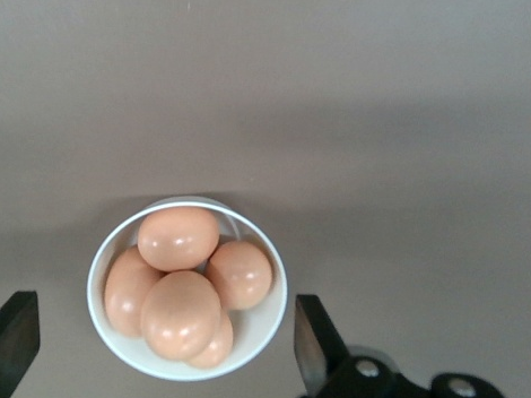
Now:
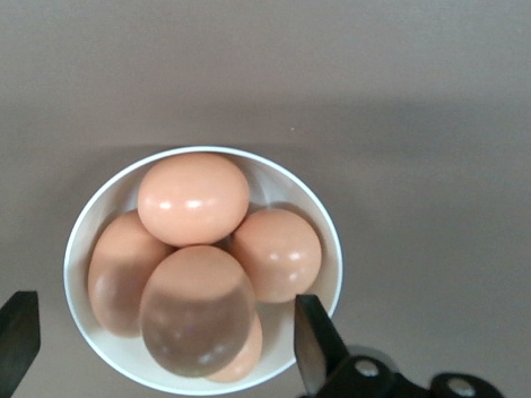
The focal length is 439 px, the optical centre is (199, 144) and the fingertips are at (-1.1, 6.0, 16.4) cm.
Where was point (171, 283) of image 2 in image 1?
[162, 299]
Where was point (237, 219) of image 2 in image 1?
[210, 250]
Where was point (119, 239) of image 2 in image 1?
[125, 267]
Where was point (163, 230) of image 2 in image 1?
[156, 260]
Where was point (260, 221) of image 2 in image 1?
[226, 251]
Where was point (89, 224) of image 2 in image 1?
[104, 257]
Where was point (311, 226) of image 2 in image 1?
[264, 254]
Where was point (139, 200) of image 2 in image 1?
[139, 239]
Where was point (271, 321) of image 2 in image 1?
[239, 323]
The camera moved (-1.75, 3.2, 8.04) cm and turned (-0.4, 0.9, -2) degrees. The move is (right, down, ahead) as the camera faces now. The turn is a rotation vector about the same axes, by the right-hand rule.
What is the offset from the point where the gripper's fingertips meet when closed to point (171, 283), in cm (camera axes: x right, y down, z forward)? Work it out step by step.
Match in image 1: (162, 299)
Lens distortion: small
Without the rotation = (162, 299) rotated by (0.4, -0.9, 2) degrees = (150, 294)
Disparity in x = 150 - 171 = -21 px
Pixels from centre = 150 - 199 = -49 px
Depth = (focal length × move right - pixels from centre × move ahead) / disparity = (439 × (-1.75) - (-49) × 8.04) / (-21) = (-768.25 - (-393.96)) / (-21) = -374.29 / (-21) = 17.8 cm
Right of the camera = (x - centre x) × depth / focal length = (171 - 199) × 17.8 / 439 = -1.1 cm
Down from the camera = (y - centre y) × depth / focal length = (283 - 144) × 17.8 / 439 = 5.6 cm
From the fingertips = (right, down, depth) - fingertips = (-1.1, 5.6, 17.8) - (-1.1, 6.0, 16.4) = (0.0, -0.4, 1.4) cm
Between the fingers? maybe
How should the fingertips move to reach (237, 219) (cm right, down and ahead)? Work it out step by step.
Match in image 1: (210, 250)
Lens distortion: small
Without the rotation = (210, 250) rotated by (0.4, -0.9, 2) degrees = (199, 247)
Disparity in x = 199 - 237 = -38 px
Pixels from centre = 199 - 199 = 0 px
Depth = (focal length × move right - pixels from centre × move ahead) / disparity = (439 × (-1.75) - 0 × 8.04) / (-38) = (-768.25 - 0) / (-38) = -768.25 / (-38) = 20.2 cm
Right of the camera = (x - centre x) × depth / focal length = (237 - 199) × 20.2 / 439 = 1.7 cm
Down from the camera = (y - centre y) × depth / focal length = (219 - 144) × 20.2 / 439 = 3.5 cm
From the fingertips = (right, down, depth) - fingertips = (1.7, 3.5, 20.2) - (-1.1, 6.0, 16.4) = (2.8, -2.5, 3.8) cm
Between the fingers? no
